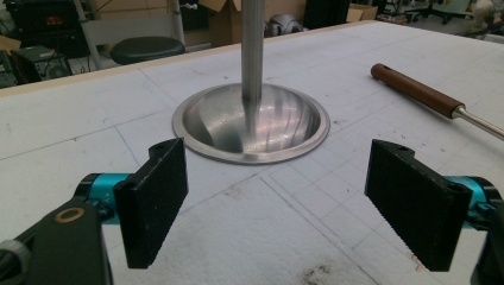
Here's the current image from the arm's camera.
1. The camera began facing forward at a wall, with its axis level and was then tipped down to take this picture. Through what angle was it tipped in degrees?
36 degrees
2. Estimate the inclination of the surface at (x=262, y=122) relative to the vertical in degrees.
82 degrees
